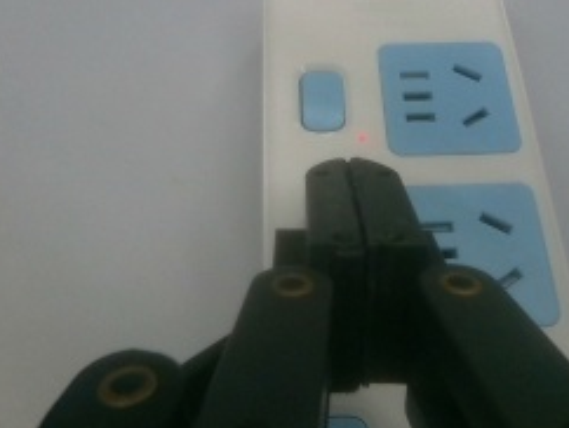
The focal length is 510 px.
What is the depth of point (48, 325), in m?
0.140
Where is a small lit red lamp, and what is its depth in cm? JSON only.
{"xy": [363, 135], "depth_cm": 13.1}
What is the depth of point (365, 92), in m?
0.136
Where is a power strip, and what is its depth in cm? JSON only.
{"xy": [393, 1], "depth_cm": 14.9}
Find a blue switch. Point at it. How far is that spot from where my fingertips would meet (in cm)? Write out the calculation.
Where the fingertips would meet: at (343, 196), depth ~ 11.2 cm
Blue switch: at (325, 102), depth ~ 13.6 cm
Forward = object depth - fingertip depth = 13.6 - 11.2 = 2.4 cm
Right of the fingertips ~ -0.3 cm
Down from the fingertips ~ -2.4 cm
Distance = sqrt(forward**2 + right**2 + down**2) = sqrt(2.4**2 + (-0.3)**2 + (-2.4)**2) = 3.4 cm
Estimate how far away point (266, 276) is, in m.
0.073
